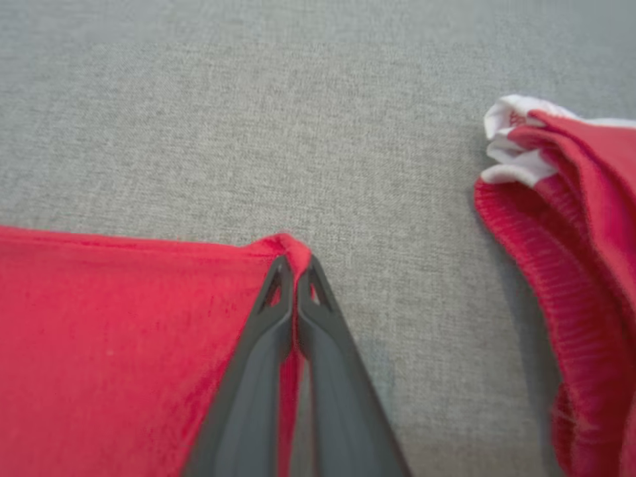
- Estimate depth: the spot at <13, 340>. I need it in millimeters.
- Around 89 mm.
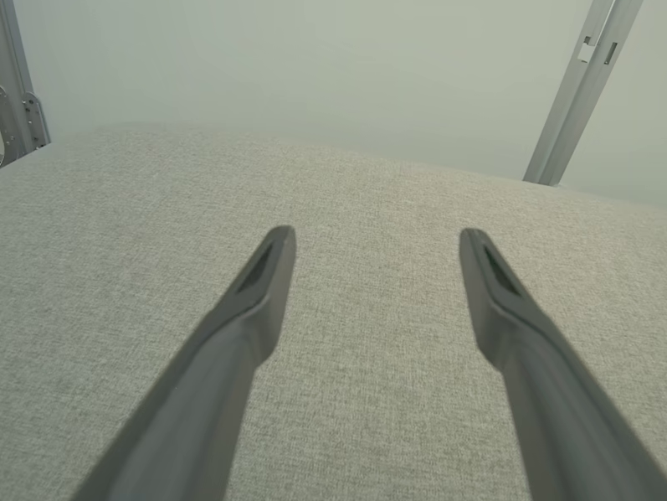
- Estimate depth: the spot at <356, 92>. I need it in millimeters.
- Around 695 mm.
